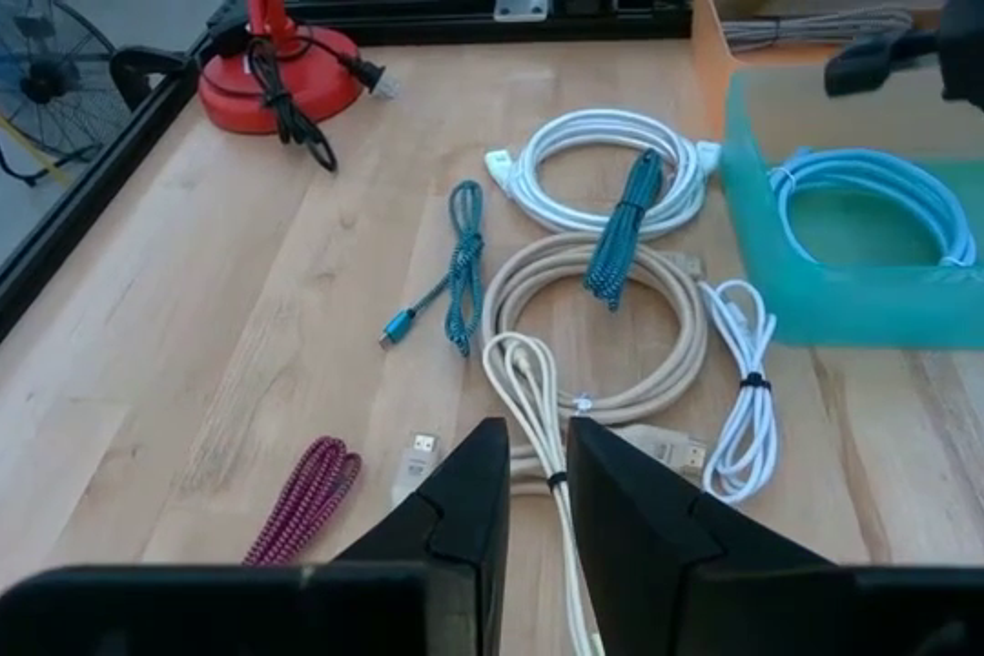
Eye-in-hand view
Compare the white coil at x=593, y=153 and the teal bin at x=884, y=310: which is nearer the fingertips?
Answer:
The teal bin
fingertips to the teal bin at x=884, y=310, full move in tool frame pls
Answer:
Right by 7.5 inches / down by 1.3 inches / forward by 7.1 inches
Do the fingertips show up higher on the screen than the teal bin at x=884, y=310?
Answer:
No
